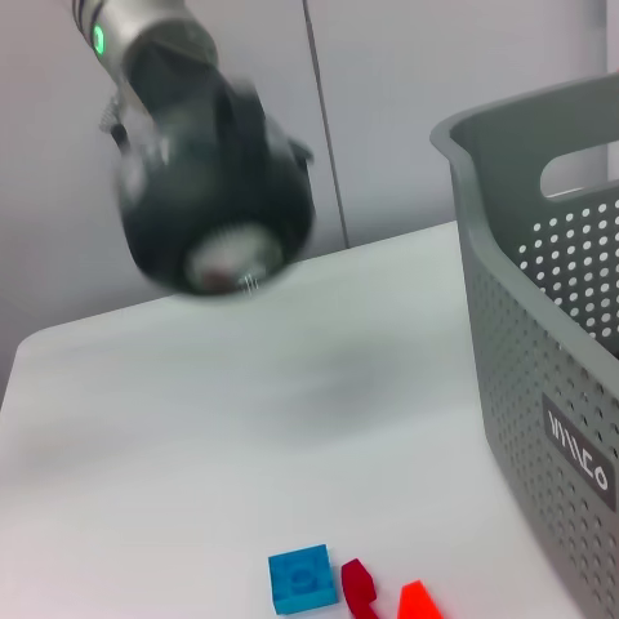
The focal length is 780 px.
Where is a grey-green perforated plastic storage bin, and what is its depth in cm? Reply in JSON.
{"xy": [583, 276], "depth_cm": 47.7}
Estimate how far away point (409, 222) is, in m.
0.83
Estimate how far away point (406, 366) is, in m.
0.56
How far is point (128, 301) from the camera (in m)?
0.82
